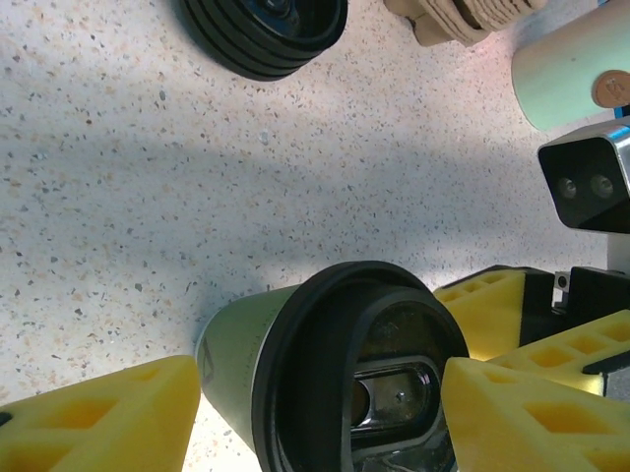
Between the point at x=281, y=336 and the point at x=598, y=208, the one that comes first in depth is the point at x=281, y=336.
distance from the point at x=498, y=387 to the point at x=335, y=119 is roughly twenty-four centimetres
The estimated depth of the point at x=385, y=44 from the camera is thirty-two centimetres.
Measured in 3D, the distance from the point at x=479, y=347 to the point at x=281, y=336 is eleven centimetres.
